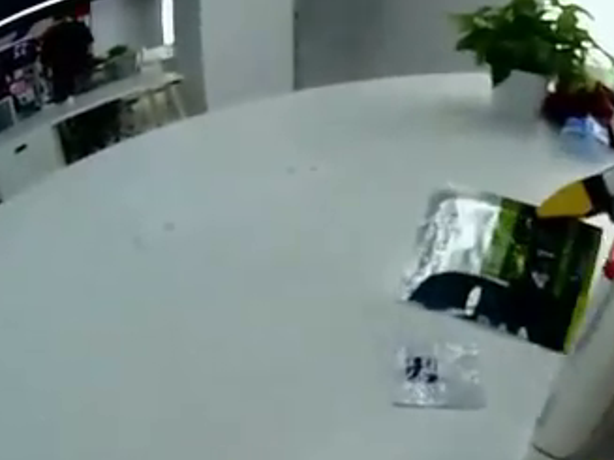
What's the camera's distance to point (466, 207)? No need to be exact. 33cm
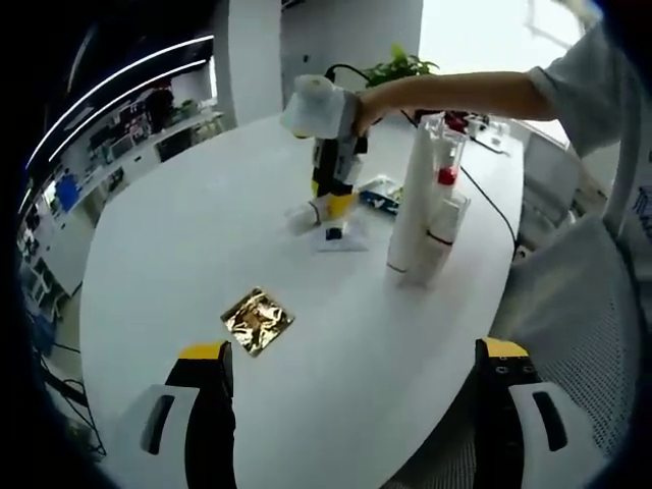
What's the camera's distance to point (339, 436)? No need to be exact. 14cm
